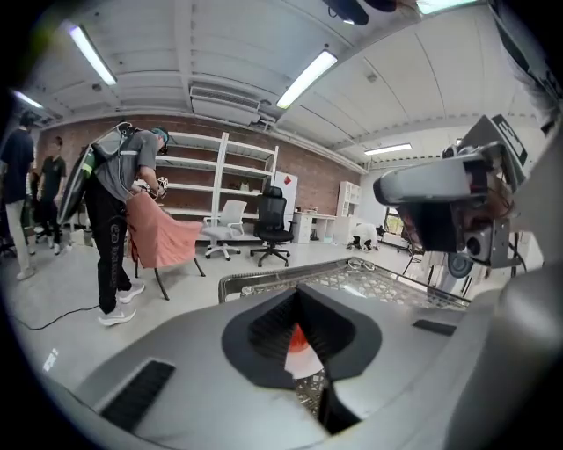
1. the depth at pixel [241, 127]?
220.1 cm.
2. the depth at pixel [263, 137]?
255.2 cm.
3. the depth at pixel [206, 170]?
207.9 cm.
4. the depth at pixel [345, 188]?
379.4 cm.
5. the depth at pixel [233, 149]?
207.1 cm.
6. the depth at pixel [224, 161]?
224.0 cm.
